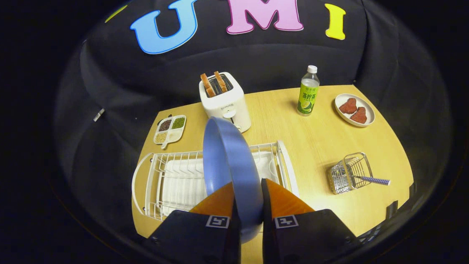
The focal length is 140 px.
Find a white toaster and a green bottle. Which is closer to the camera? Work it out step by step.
White toaster: at (225, 102), depth ≈ 34.1 cm
Green bottle: at (308, 91), depth ≈ 40.0 cm
Compare the depths: 34.1 < 40.0
Answer: white toaster
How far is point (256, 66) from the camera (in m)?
0.564
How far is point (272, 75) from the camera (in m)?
0.617
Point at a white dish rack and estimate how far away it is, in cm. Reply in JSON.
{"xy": [167, 180], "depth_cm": 33.5}
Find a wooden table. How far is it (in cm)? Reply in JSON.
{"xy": [313, 147], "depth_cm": 39.8}
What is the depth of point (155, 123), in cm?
54.2
